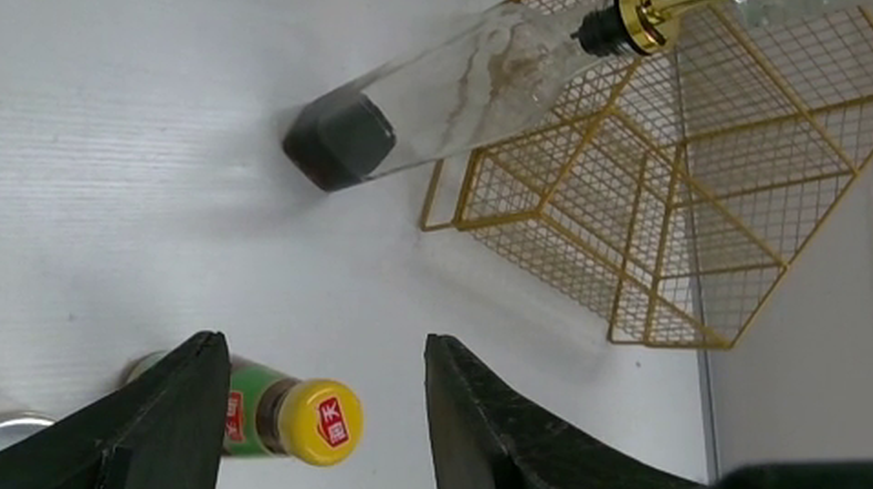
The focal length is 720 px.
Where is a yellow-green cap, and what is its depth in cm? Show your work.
Pixel: (322, 416)
Endpoints: (320, 380), (320, 466)
Size in pixels = 466 - 380 = 86 px
Actual size ≈ 3.2 cm
Depth = focal length · actual size / size in pixels = 720 · 3.2 / 86 = 26.8 cm
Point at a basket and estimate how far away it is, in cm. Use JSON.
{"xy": [716, 134], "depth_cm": 69.8}
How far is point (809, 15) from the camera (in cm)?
45.4
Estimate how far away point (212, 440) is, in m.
0.132
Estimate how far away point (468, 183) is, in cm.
54.0
